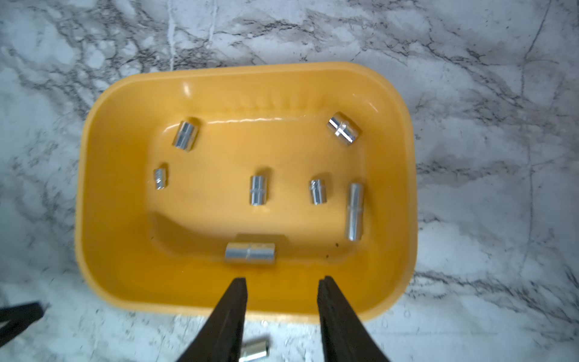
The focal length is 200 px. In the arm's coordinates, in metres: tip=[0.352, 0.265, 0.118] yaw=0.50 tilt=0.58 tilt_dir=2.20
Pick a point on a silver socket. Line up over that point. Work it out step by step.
Silver socket: pixel (354, 211)
Where the gripper would land: (293, 245)
Error right in the image ≈ 0.055 m
Error up in the image ≈ 0.032 m
Image right, in the arm's axes = (cos(yaw), sin(yaw)) = (cos(0.50), sin(0.50)) = (0.878, 0.479)
Image up, in the arm's axes = (-sin(yaw), cos(yaw)) = (-0.479, 0.878)
Move = error right × image right + error up × image up = 0.055 × (0.878, 0.479) + 0.032 × (-0.479, 0.878) = (0.033, 0.054) m
Goal = tip + move = (0.352, 0.265) + (0.033, 0.054) = (0.385, 0.319) m
Distance to move = √(0.033² + 0.054²) = 0.063 m
Lined up already (within 0.02 m)? 0.063 ≥ 0.02, so no
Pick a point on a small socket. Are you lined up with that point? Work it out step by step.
Small socket: pixel (188, 131)
Where the gripper would land: (293, 245)
Error right in the image ≈ -0.103 m
Error up in the image ≈ 0.102 m
Image right, in the arm's axes = (cos(yaw), sin(yaw)) = (cos(0.50), sin(0.50)) = (0.878, 0.479)
Image up, in the arm's axes = (-sin(yaw), cos(yaw)) = (-0.479, 0.878)
Move = error right × image right + error up × image up = -0.103 × (0.878, 0.479) + 0.102 × (-0.479, 0.878) = (-0.139, 0.040) m
Goal = tip + move = (0.352, 0.265) + (-0.139, 0.040) = (0.213, 0.305) m
Distance to move = √((-0.139)² + 0.040²) = 0.145 m
Lined up (within 0.02 m)? 0.145 ≥ 0.02, so no
